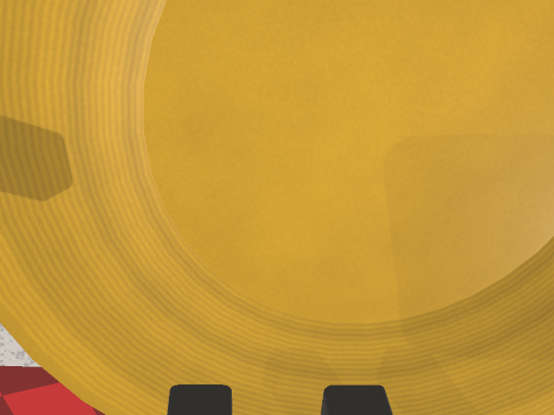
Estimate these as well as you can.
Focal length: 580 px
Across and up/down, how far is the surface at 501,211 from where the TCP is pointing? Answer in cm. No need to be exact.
6 cm to the right and 1 cm up, then it's aligned.
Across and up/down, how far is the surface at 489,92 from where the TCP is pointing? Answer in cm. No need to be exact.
5 cm to the right and 4 cm up, then it's aligned.
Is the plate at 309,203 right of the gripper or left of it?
From what I can see, right.
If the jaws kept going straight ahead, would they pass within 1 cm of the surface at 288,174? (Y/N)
N
